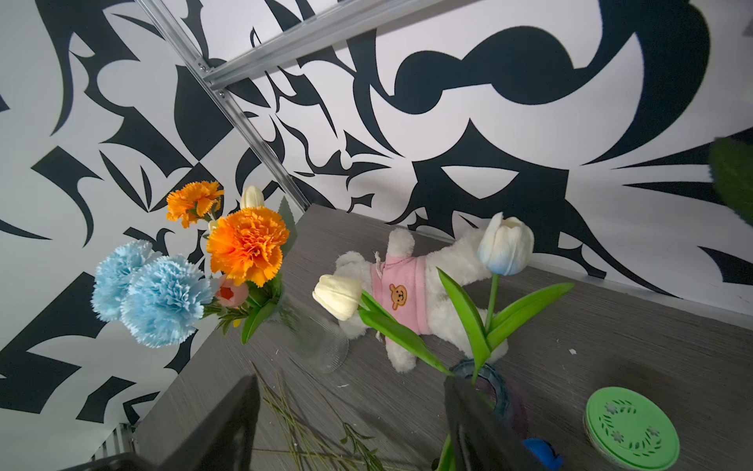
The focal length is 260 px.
Seen from the wrist camera, the orange marigold at (249, 236) is offset from the fingertips by 10.7 centimeters to the left.
Compared with the fingertips, the vase at (492, 386) sits off to the side by 13.0 centimeters to the right.
The cream tulip at (335, 293) sits 14.0 centimeters from the gripper's fingertips.
With the gripper as reference, the teddy sits to the right.
Counting only the direction the gripper points, the vase at (492, 386) is ahead of the jaw tips by 11.4 centimeters.
